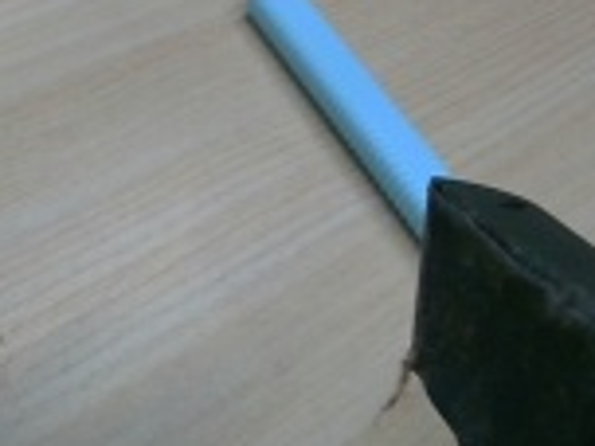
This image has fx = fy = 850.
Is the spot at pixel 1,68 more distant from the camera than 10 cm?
Yes.
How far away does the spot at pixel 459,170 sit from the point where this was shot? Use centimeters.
The camera is 17.5 cm from the spot at pixel 459,170.
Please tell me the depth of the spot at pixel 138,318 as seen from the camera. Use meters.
Approximately 0.129 m.
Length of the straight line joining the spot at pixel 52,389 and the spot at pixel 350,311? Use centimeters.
Best guess: 5.2 cm.
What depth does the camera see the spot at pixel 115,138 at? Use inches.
Around 5.8 in.
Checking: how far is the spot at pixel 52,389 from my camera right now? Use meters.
Depth: 0.117 m.
